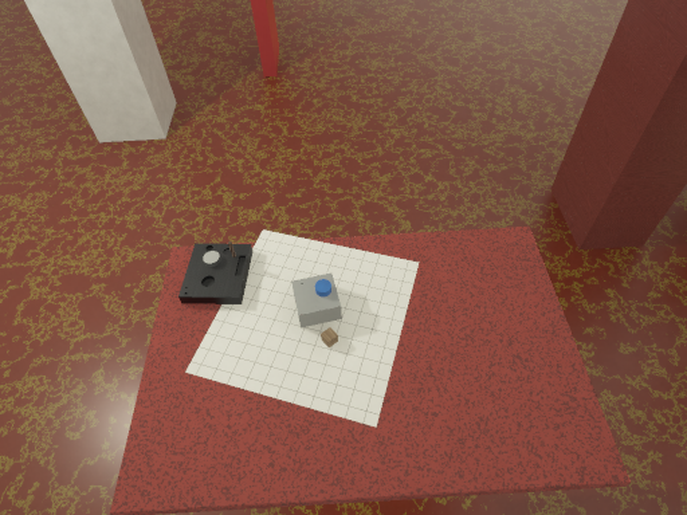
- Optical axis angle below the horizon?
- 51 deg
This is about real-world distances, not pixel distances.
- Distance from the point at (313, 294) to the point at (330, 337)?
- 104 millimeters
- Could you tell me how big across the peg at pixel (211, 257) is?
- 39 millimeters
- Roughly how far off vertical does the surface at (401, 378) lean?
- 90 deg
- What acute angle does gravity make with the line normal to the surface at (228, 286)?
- 0 deg
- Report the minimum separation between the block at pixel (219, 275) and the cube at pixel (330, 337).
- 210 millimeters
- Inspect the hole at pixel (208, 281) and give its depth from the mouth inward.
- 11 millimeters
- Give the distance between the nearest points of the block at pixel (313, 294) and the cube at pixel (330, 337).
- 29 millimeters
